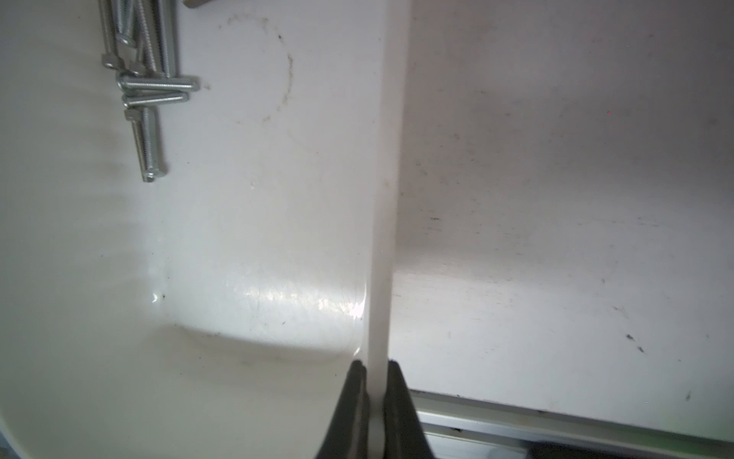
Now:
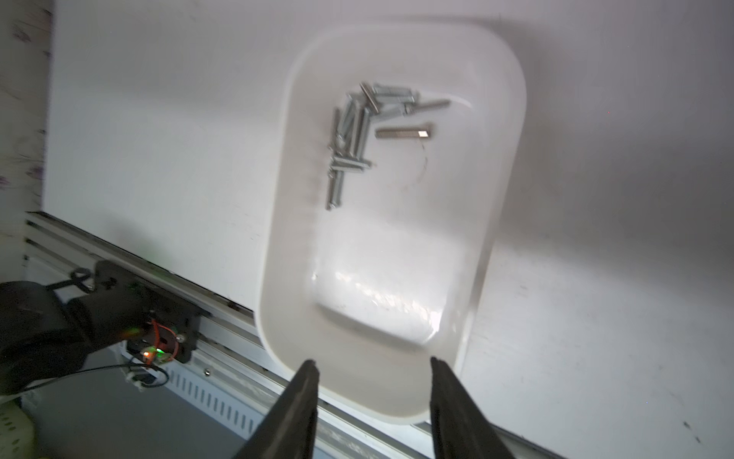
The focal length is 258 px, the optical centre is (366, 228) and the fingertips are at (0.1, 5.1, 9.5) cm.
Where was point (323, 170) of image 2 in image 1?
[115, 112]
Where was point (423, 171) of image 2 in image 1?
[290, 82]
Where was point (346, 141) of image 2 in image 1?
[138, 46]
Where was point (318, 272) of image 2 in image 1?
[162, 290]
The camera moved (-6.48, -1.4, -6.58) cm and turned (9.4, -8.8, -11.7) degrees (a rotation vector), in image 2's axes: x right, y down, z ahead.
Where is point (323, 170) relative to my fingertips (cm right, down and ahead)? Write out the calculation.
Match in image 1: (115, 112)
Lens distortion: small
Without the rotation = (115, 112) rotated by (-9.4, 8.8, 11.7) degrees = (214, 134)
Disparity in x = 214 - 323 = -109 px
Pixels from centre = 214 - 366 = -152 px
Depth = (focal length * move right - pixels from centre * move ahead) / disparity = (258 * (-6.48) - (-152) * (-6.58)) / (-109) = (-1671.84 - 1000.16) / (-109) = -2672 / (-109) = 24.5 cm
Right of the camera: about -4.2 cm
Down from the camera: about -5.2 cm
Offset = (right, down, depth) - fingertips = (-4.2, -5.2, 24.5) - (0.1, 5.1, 9.5) = (-4.3, -10.3, 15.0) cm
Would closing now pinch that exact spot? no
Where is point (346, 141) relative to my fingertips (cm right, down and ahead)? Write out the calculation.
Match in image 1: (138, 46)
Lens distortion: small
Without the rotation = (138, 46) rotated by (-9.4, 8.8, 11.7) degrees = (246, 87)
Disparity in x = 246 - 346 = -100 px
Pixels from centre = 246 - 366 = -120 px
Depth = (focal length * move right - pixels from centre * move ahead) / disparity = (258 * (-6.48) - (-120) * (-6.58)) / (-100) = (-1671.84 - 789.6) / (-100) = -2461.44 / (-100) = 24.6 cm
Right of the camera: about -2.0 cm
Down from the camera: about -7.7 cm
Offset = (right, down, depth) - fingertips = (-2.0, -7.7, 24.6) - (0.1, 5.1, 9.5) = (-2.1, -12.8, 15.1) cm
Would closing now pinch that exact spot? no
